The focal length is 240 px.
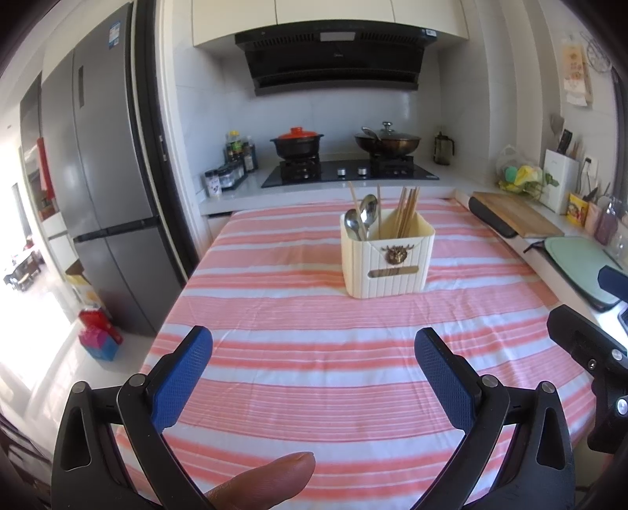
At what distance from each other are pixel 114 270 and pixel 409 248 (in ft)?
4.624

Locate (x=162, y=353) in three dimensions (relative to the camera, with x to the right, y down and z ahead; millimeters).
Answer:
(-274, 172, 359)

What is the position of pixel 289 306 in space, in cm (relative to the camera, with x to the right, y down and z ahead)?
(-4.3, 8.8, 44.8)

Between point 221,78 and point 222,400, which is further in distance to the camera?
point 221,78

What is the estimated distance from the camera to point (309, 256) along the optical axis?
586 millimetres

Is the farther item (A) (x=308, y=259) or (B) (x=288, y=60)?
(B) (x=288, y=60)

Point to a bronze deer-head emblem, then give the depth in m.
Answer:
[397, 254], 0.391 m

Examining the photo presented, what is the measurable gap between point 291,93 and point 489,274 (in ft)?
4.226

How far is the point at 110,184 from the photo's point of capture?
2.481 ft

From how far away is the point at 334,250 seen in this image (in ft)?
1.957

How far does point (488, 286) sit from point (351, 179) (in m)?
0.669

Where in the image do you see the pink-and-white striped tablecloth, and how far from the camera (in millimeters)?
(314, 353), 357 millimeters

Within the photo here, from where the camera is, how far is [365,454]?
0.214 m

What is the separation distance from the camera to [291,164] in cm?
105.2

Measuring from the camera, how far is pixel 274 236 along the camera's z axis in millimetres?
689

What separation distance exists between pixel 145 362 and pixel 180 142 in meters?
0.745

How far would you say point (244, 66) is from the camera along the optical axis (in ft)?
3.339

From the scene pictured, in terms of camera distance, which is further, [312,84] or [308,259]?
[312,84]

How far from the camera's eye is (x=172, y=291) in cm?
105.3
